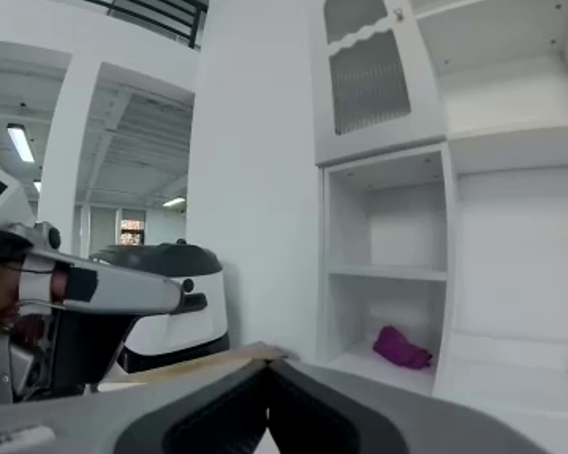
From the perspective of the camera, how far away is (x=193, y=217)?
156.6 cm

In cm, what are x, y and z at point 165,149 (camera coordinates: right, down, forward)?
(-165.6, -111.0, 308.4)

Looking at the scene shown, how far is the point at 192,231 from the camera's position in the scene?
1.564 m

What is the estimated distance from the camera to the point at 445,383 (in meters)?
0.366

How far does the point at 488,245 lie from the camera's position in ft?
1.653

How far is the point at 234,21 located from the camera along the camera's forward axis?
1.440 meters

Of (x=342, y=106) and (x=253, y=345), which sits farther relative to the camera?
(x=253, y=345)

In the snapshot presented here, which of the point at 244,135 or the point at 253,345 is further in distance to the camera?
the point at 244,135

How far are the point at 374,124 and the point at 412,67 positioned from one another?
0.147 m

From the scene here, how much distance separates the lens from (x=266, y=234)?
3.371 feet

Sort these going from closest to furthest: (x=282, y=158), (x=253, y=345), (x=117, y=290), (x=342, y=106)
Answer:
(x=117, y=290), (x=342, y=106), (x=253, y=345), (x=282, y=158)

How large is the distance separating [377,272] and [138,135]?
3.169 m

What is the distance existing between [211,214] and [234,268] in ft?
1.312

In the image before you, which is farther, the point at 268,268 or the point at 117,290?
the point at 268,268

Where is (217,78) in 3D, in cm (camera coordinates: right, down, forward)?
(-45.0, -104.4, 149.7)

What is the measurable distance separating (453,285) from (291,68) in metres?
1.062

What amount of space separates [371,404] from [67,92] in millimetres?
1956

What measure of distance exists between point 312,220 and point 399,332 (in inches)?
18.36

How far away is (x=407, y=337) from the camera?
1.983 ft

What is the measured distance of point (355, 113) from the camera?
51.1cm

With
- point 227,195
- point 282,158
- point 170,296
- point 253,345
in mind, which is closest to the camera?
point 170,296

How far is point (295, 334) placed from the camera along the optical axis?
0.875 metres

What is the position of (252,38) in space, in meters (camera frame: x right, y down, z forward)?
(-0.178, -1.148, 1.250)
